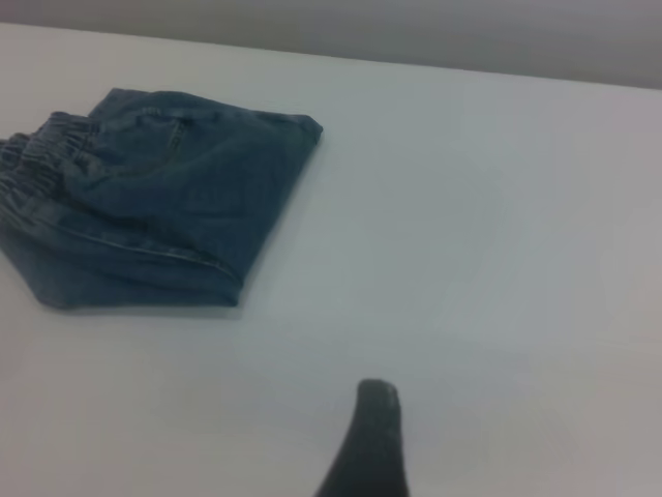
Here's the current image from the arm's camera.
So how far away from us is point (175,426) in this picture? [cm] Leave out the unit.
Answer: 43.5
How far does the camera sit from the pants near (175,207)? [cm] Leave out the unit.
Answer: 53.0
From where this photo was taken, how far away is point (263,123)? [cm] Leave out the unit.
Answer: 60.8
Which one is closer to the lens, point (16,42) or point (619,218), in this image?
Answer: point (619,218)
